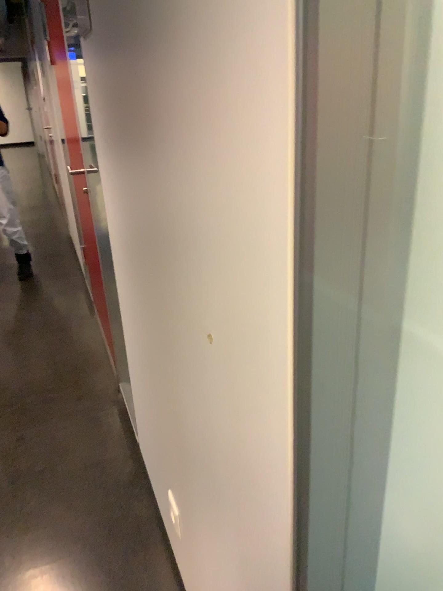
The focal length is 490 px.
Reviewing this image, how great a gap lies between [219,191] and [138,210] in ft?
1.64

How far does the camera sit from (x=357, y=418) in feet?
1.39

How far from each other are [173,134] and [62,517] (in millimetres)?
1548

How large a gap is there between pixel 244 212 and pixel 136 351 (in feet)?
3.12

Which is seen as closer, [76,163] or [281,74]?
[281,74]

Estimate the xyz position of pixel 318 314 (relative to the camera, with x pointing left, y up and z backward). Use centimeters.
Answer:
(-8, -2, -39)

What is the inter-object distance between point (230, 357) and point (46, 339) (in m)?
2.63

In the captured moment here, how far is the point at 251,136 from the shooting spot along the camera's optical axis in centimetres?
41

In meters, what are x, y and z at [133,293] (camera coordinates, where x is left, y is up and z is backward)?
(0.22, -0.01, -1.25)

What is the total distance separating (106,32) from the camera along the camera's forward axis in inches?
40.4

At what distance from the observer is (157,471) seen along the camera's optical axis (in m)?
1.49

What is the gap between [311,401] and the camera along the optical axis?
41cm

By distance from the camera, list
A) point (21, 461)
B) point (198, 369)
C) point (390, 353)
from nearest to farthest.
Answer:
point (390, 353)
point (198, 369)
point (21, 461)

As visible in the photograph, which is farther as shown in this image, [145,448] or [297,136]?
[145,448]

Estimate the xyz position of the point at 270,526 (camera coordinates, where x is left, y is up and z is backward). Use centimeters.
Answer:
(-5, -26, -54)

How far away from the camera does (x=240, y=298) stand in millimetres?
505

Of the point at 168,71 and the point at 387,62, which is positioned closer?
the point at 387,62

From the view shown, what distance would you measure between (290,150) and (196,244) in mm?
294

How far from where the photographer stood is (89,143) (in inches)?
76.6

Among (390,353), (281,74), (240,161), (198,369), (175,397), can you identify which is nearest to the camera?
(281,74)

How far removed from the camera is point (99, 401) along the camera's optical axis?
7.71ft

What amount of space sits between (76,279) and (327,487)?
368 cm

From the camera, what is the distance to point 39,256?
441 centimetres
